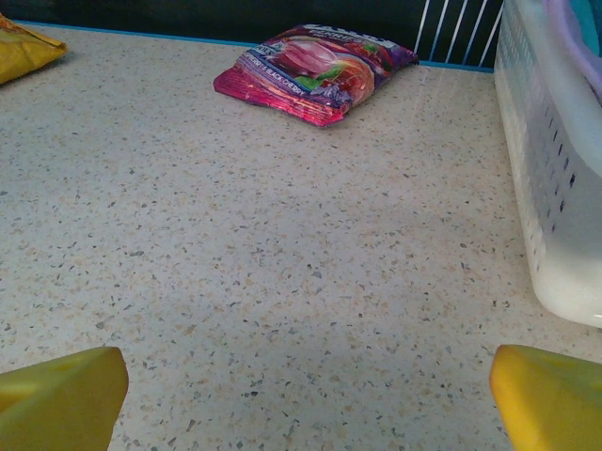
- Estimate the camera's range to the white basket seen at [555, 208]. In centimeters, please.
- 16.0 centimeters.
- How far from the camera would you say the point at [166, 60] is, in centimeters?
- 36.5 centimeters.
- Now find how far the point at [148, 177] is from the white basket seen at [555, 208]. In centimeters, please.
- 23.4 centimeters.
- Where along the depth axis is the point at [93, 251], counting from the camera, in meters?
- 0.205 meters.
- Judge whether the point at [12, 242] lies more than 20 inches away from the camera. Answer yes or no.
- No.
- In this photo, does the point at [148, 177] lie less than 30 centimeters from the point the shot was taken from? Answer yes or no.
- Yes.
